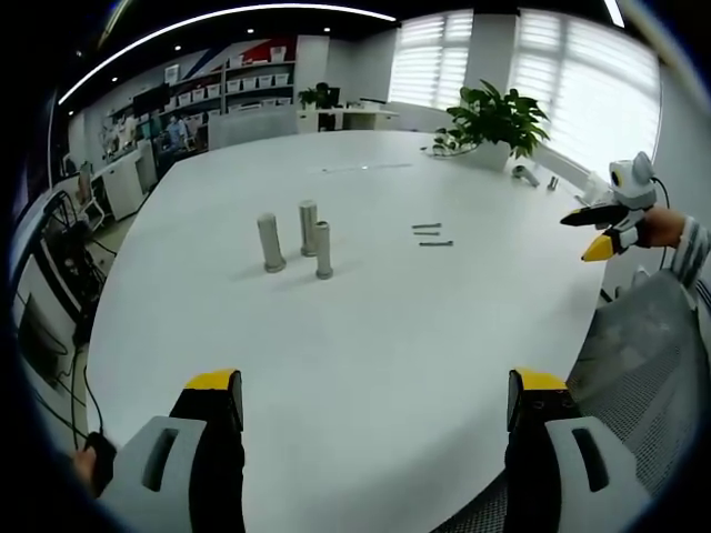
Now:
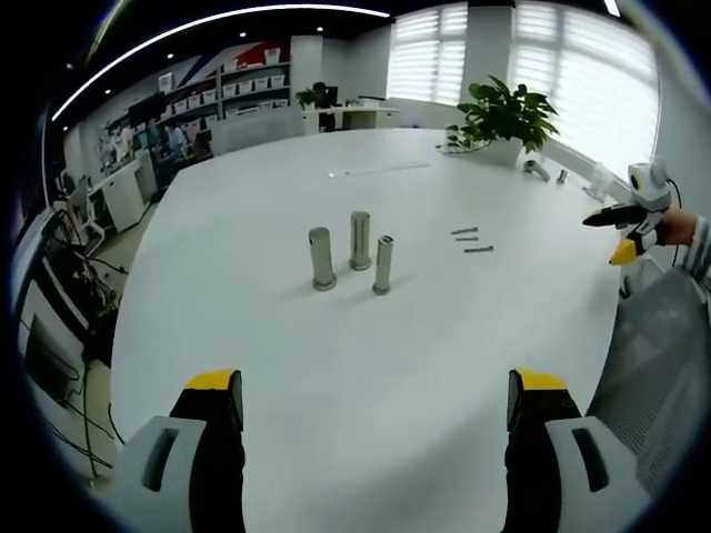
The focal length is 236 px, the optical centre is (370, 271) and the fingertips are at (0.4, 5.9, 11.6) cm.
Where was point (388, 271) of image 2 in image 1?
[328, 256]
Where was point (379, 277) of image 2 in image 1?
[320, 261]
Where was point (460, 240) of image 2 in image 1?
[419, 234]
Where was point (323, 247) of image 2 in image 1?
[271, 231]
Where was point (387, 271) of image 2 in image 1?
[327, 256]
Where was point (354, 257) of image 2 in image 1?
[305, 244]
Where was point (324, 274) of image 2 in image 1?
[273, 258]
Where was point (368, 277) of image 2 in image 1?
[314, 262]
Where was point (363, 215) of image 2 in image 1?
[310, 204]
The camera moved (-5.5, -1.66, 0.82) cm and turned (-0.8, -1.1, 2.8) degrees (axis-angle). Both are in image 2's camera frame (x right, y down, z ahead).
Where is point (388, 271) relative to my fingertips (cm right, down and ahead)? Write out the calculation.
In image 1: (328, 256)
Lens distortion: small
Without the rotation = (328, 256) rotated by (0.8, 1.1, -2.8) degrees = (332, 255)
Parallax in x = 332 − 388 = -56 px
Pixels from centre = 332 − 370 = -38 px
Depth = (focal length × move right − pixels from centre × move ahead) / parallax = (236 × (-5.5) − (-38) × 0.82) / (-56) = (-1298 − (-31.16)) / (-56) = -1266.84 / (-56) = 22.6 cm
Right of the camera = (x − centre x) × depth / focal length = (388 − 370) × 22.6 / 236 = 1.7 cm
Down from the camera = (y − centre y) × depth / focal length = (271 − 271) × 22.6 / 236 = 0.0 cm
Offset = (right, down, depth) − fingertips = (1.7, 0.0, 22.6) − (0.4, 5.9, 11.6) = (1.3, -5.9, 11.0) cm
Between the fingers? no
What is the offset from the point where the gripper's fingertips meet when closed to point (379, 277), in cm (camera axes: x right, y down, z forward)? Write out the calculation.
In image 1: (320, 261)
Lens distortion: small
Without the rotation = (320, 261) rotated by (0.8, 1.1, -2.8) degrees = (324, 260)
Parallax in x = 324 − 379 = -55 px
Pixels from centre = 324 − 370 = -46 px
Depth = (focal length × move right − pixels from centre × move ahead) / parallax = (236 × (-5.5) − (-46) × 0.82) / (-55) = (-1298 − (-37.72)) / (-55) = -1260.28 / (-55) = 22.9 cm
Right of the camera = (x − centre x) × depth / focal length = (379 − 370) × 22.9 / 236 = 0.9 cm
Down from the camera = (y − centre y) × depth / focal length = (277 − 271) × 22.9 / 236 = 0.6 cm
Offset = (right, down, depth) − fingertips = (0.9, 0.6, 22.9) − (0.4, 5.9, 11.6) = (0.5, -5.3, 11.3) cm
Between the fingers? no
